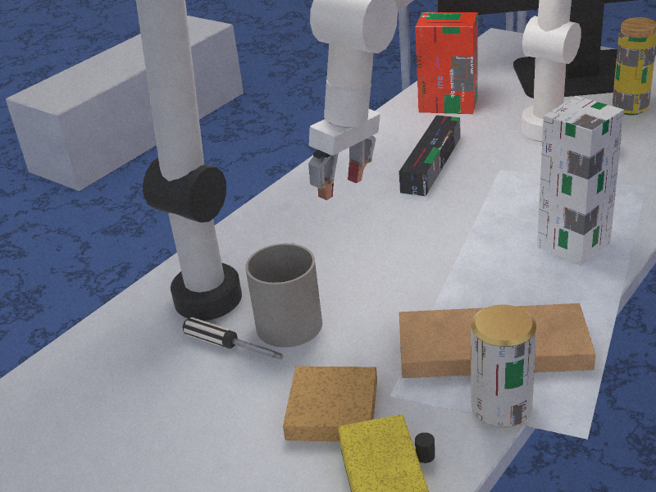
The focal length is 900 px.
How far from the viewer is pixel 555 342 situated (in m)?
1.040

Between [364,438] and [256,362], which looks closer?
[364,438]

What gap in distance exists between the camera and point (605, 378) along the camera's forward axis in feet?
6.455

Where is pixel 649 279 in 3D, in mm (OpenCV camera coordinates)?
(794, 82, 2237)

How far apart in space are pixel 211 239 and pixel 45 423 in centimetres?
29.4

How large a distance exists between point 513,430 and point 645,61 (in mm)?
772

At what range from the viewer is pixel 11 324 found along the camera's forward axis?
232.4 cm

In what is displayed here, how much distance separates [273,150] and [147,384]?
1.952 metres

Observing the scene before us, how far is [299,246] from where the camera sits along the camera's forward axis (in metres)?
1.120

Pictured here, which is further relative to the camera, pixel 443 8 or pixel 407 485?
pixel 443 8

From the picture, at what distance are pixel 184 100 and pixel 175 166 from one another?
8.2cm

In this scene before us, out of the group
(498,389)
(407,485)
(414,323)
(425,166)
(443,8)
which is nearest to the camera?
(407,485)

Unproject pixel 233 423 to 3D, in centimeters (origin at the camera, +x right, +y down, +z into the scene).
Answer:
(-10.6, 19.9, 101.5)

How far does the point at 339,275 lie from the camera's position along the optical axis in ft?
4.025

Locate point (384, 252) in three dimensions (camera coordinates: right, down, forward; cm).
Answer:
(8.0, 0.9, 126.3)

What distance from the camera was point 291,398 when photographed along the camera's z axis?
1006mm

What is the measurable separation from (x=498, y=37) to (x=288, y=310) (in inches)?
39.66

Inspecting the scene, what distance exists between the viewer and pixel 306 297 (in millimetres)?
1085

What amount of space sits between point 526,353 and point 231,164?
2.102 meters

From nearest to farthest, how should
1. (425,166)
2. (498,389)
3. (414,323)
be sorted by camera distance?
(498,389), (414,323), (425,166)

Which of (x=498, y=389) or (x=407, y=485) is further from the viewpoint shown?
(x=498, y=389)

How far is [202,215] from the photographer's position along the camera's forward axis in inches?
42.90

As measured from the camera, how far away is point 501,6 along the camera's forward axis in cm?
159.3
